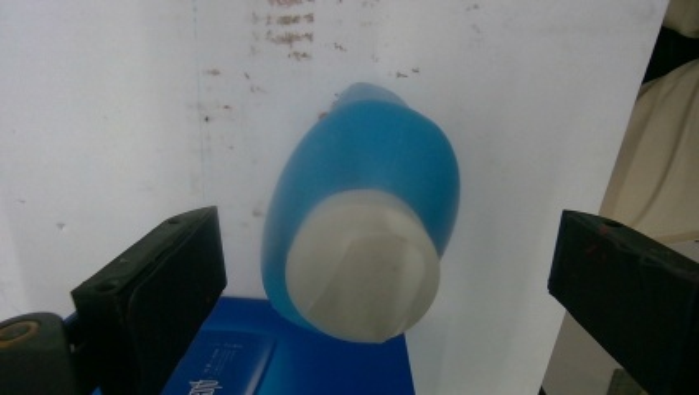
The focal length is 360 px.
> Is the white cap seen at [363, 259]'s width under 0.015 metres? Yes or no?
No.
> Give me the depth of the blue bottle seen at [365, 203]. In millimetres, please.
Around 75 millimetres.
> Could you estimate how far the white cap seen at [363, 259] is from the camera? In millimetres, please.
Around 66 millimetres.
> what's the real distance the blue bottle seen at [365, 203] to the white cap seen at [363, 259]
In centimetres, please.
Around 1.3 centimetres.
